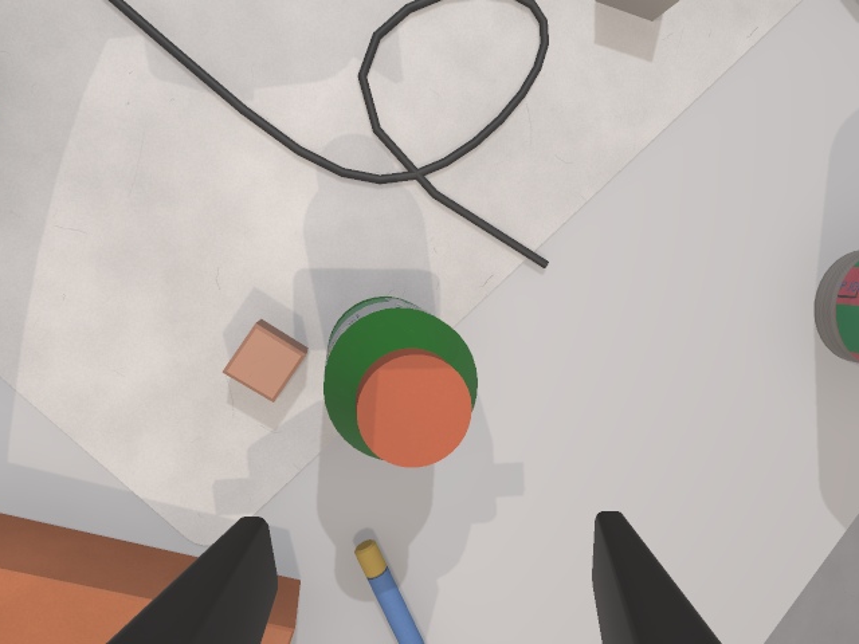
Q1. To aim at the block near 47,582, where should the TCP go, across and up or down?
A: 142mm right and 95mm up
B: 142mm right and 95mm down
C: 142mm left and 95mm down
D: 142mm left and 95mm up
A1. C

Q2. Which direction and how far sideways to align the fingertips with the bottle near 401,384? In mm, please.
A2. 13mm left

Q3. Robot, how far forward along the gripper's axis is the block near 47,582 from your fingertips?
A: 29mm
B: 43mm
C: 92mm
D: 62mm
A3. C

Q4. Tell me if the block near 266,360 is further right than the fingers.
A: Yes
B: No
A4. B

Q5. How far must the jaws travel forward to reach the level of the bottle near 401,384?
A: 31mm
B: 46mm
C: 21mm
D: 68mm
A5. D

